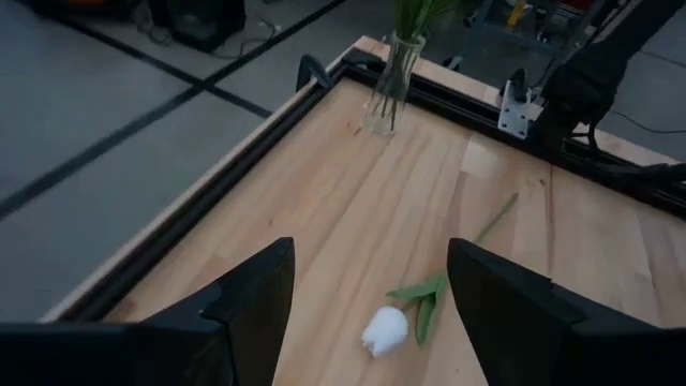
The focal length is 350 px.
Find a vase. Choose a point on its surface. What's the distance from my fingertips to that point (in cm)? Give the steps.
Where the fingertips would meet: at (377, 256), depth ≈ 11.0 cm
Vase: at (384, 106), depth ≈ 52.0 cm
Forward = object depth − fingertip depth = 52.0 − 11.0 = 41.0 cm
Right of the fingertips ≈ 4.8 cm
Down from the fingertips ≈ -15.3 cm
Total distance = √(forward² + right² + down²) = √(41.0² + 4.8² + (-15.3)²) = 44.0 cm
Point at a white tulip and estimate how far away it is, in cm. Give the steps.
Location: (384, 333)
Opposite edges: (368, 348), (402, 313)
Size in the image = √((402 − 368)² + (348 − 313)²) = 49 px
True size ≈ 4.5 cm
Depth = focal length × true size ÷ size in the image = 350 × 4.5 ÷ 49 = 32.1 cm
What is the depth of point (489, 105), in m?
0.630
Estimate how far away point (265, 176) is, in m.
0.440
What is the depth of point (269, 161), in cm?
46.1
